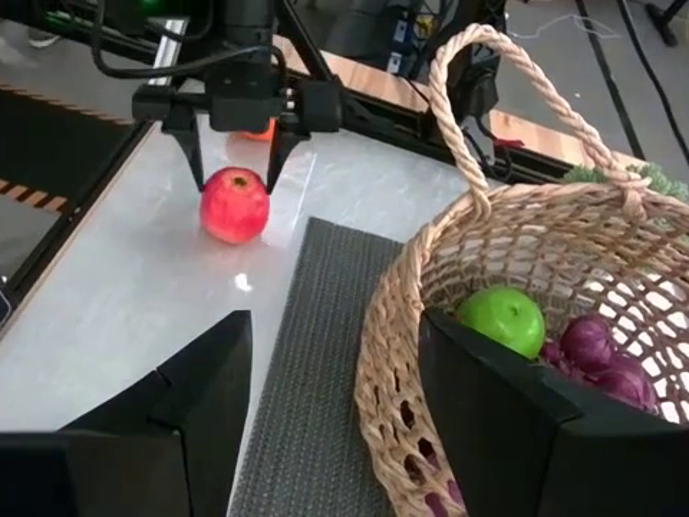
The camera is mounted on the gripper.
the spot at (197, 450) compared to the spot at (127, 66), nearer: spot at (197, 450)
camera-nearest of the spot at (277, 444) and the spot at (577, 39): spot at (277, 444)
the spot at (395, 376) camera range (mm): 287
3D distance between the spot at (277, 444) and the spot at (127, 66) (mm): 583
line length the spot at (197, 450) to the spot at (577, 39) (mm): 4576
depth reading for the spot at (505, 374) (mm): 75
